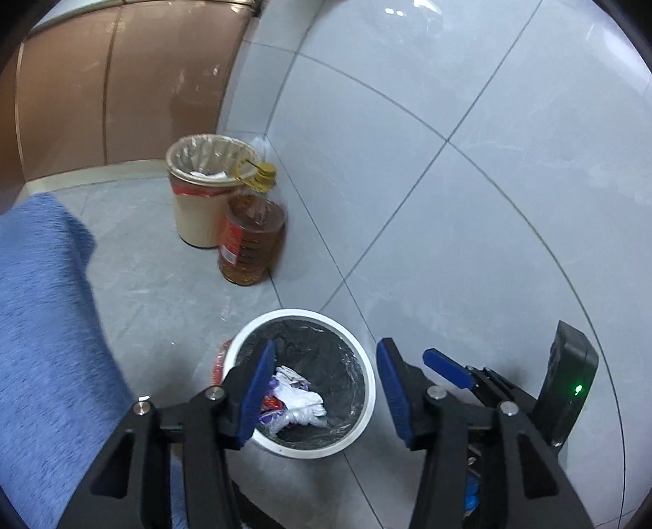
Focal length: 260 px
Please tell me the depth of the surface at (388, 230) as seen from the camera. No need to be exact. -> Roughly 37 centimetres.
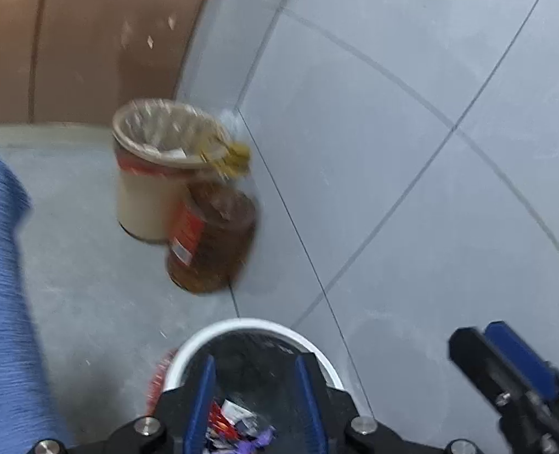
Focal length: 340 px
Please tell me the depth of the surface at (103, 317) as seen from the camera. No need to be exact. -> Roughly 62 centimetres.
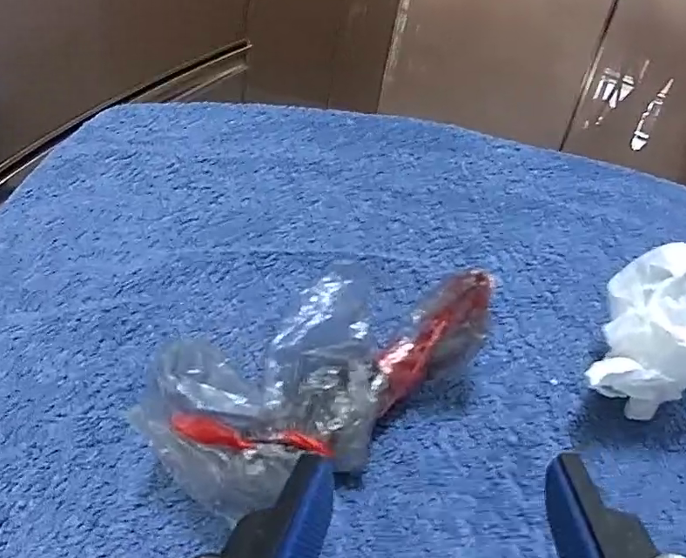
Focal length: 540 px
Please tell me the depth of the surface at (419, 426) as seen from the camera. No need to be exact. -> Roughly 19 centimetres.
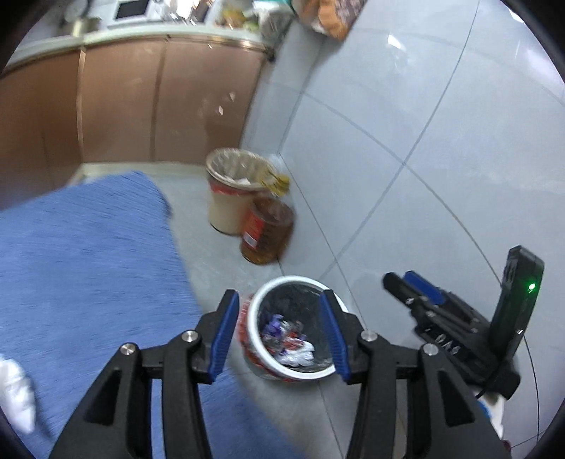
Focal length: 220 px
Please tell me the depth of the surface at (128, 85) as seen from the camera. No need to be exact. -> Roughly 60 centimetres.
